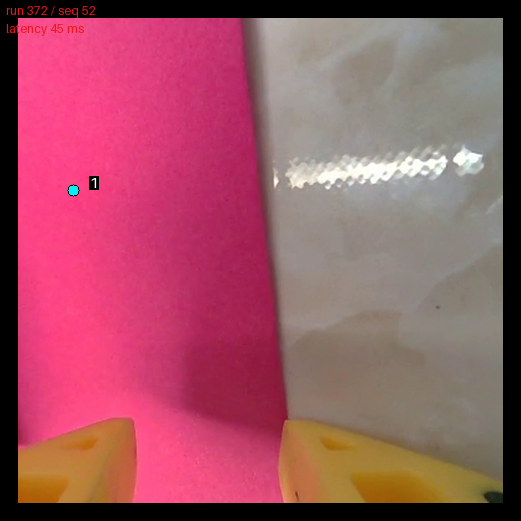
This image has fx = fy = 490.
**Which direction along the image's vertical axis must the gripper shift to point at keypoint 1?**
Up

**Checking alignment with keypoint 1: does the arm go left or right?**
Left

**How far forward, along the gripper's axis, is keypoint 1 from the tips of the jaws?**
0.034 m

